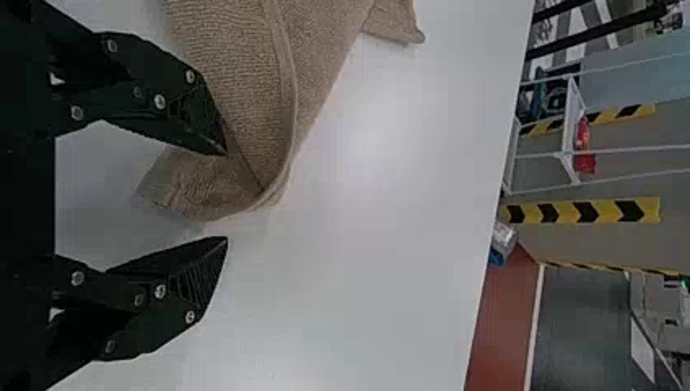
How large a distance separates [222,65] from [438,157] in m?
0.236

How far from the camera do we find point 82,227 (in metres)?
0.179

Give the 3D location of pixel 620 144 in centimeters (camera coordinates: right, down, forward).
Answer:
(151.2, -27.9, 195.6)

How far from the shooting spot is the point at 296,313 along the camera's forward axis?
241 mm

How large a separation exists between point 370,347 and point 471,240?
7.45 inches

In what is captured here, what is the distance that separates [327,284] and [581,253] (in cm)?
256.0

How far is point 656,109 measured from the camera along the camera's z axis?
6.276 ft

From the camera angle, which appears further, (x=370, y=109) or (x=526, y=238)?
(x=526, y=238)

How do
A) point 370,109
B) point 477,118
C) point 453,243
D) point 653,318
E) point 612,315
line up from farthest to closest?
1. point 653,318
2. point 612,315
3. point 477,118
4. point 453,243
5. point 370,109

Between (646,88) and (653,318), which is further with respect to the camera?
(653,318)

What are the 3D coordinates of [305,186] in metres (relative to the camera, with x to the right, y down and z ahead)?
(-0.032, -0.005, 0.254)

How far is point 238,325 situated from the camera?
0.697 feet

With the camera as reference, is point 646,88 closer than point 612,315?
Yes

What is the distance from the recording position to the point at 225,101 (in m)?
0.227

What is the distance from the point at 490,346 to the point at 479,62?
6.853ft

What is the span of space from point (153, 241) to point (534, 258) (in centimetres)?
287.0

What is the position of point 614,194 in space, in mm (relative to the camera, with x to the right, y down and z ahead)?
(1377, 3, 1826)

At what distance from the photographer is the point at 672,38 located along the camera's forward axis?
2092 mm

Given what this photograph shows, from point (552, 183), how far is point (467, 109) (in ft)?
6.429

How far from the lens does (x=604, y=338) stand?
13.253 feet

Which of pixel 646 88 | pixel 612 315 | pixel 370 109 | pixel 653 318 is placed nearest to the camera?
pixel 370 109

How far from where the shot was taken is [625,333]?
191.28 inches

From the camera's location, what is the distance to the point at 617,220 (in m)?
1.813
